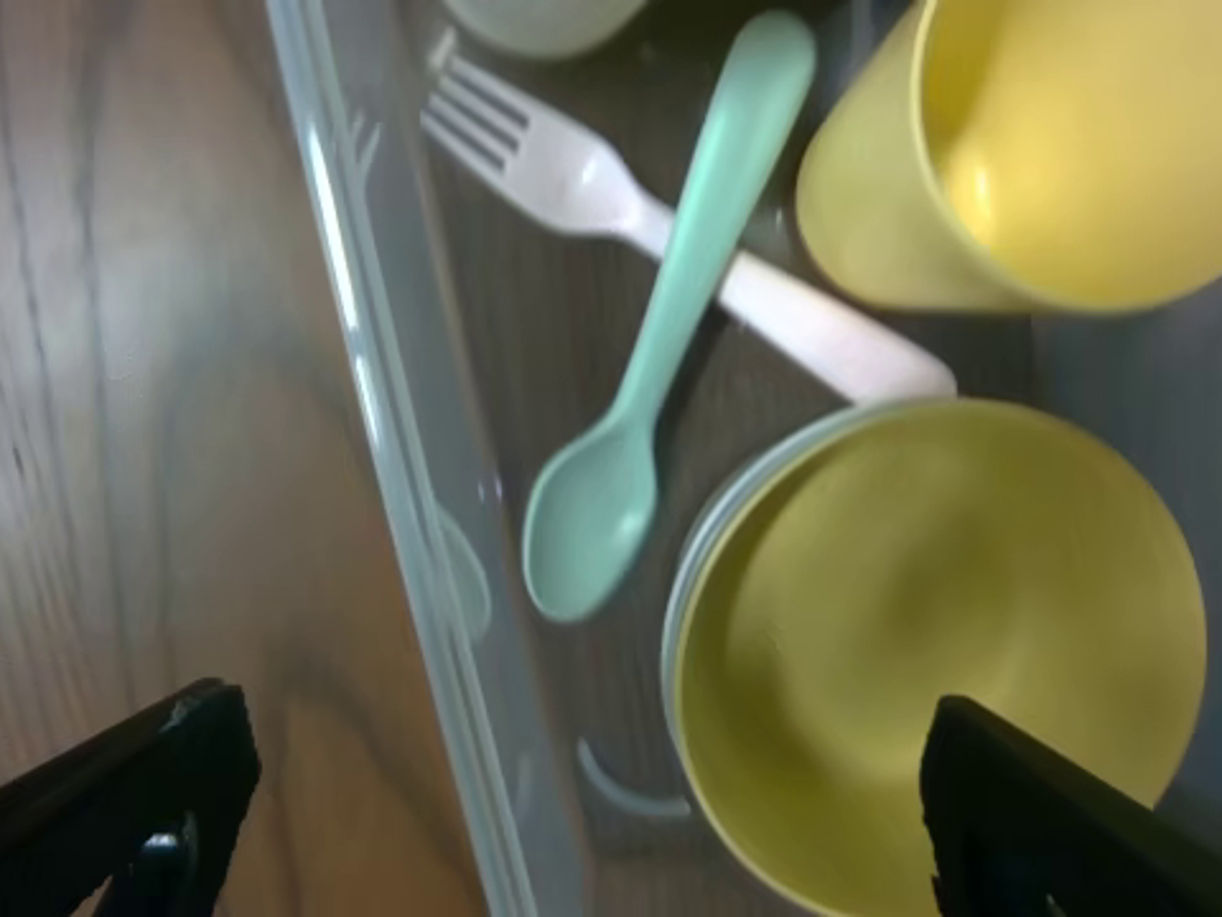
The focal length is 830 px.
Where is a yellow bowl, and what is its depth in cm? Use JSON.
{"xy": [935, 556], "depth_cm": 21.9}
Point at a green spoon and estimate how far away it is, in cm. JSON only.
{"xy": [591, 508], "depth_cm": 23.2}
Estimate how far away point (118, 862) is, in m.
0.07
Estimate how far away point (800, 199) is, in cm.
21.5
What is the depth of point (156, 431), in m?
0.22
